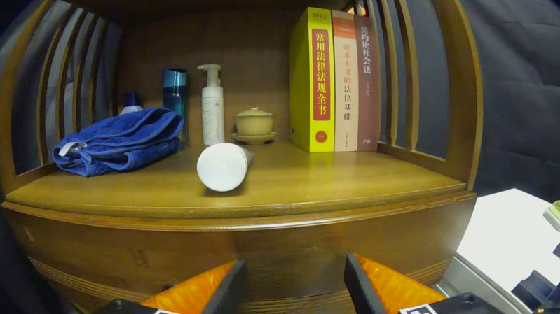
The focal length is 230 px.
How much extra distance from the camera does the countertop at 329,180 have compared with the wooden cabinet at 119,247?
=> 7.1 cm
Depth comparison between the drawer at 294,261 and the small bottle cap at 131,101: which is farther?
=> the small bottle cap
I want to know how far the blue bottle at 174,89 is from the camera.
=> 39.8 cm
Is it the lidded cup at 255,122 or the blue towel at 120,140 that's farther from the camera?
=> the lidded cup
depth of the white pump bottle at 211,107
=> 42.9 cm
